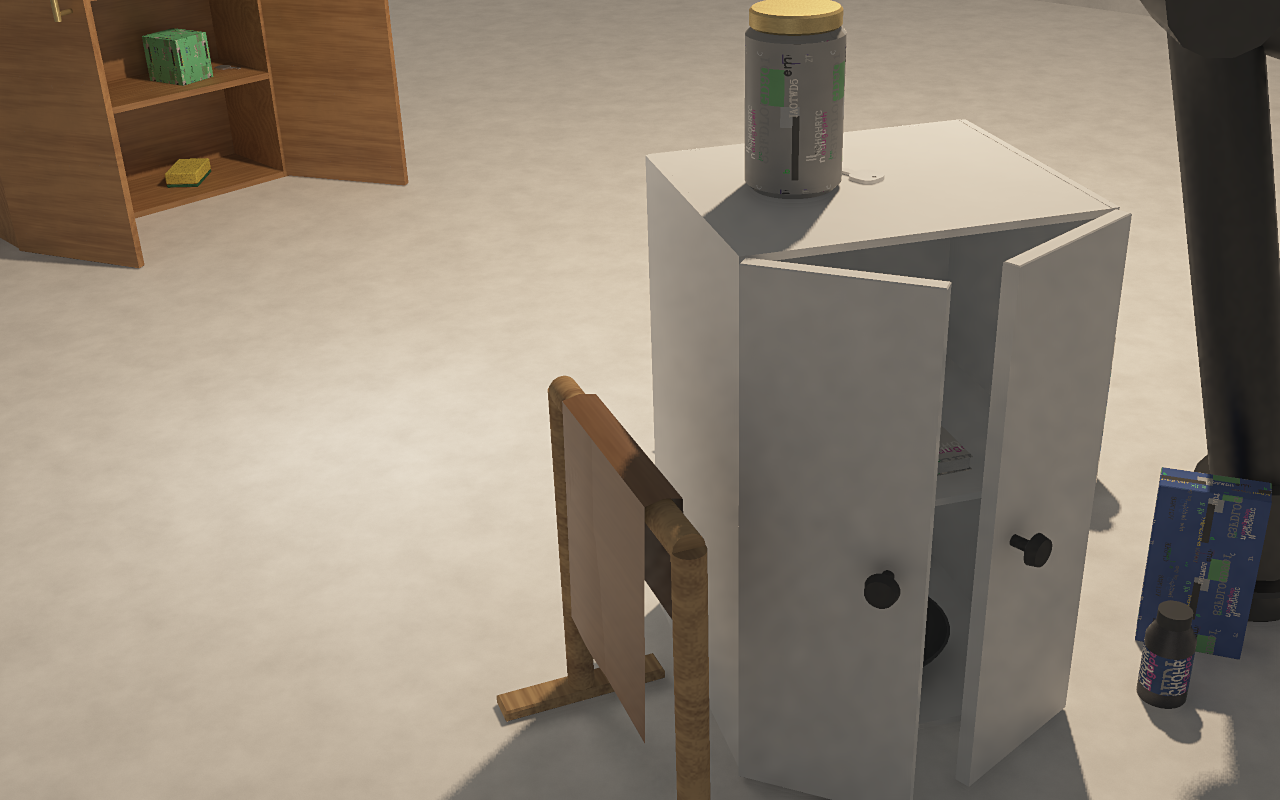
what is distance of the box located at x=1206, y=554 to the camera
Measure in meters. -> approximately 1.32 m
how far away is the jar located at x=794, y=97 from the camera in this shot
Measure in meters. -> approximately 1.08 m
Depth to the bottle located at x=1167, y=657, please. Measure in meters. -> approximately 1.27 m
